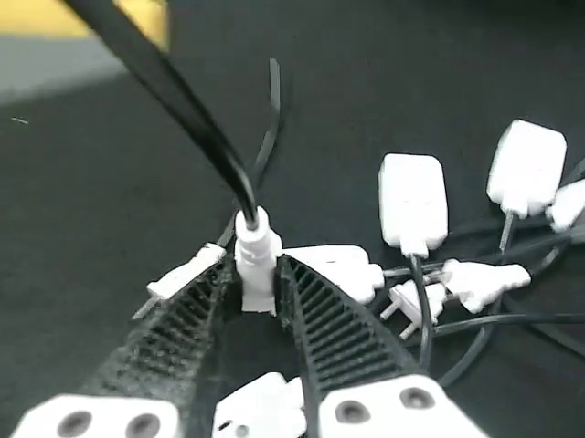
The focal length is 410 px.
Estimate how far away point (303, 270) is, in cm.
12.3
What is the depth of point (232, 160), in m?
0.085
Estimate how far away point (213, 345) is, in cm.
9.5
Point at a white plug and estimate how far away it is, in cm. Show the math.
Position in the image: (411, 182)
Edges: (379, 206), (446, 206)
Span in pixels = 446 - 379 = 67 px
Real span ≈ 3.3 cm
Distance = focal length × real span / span in pixels = 410 × 3.3 / 67 = 20.2 cm
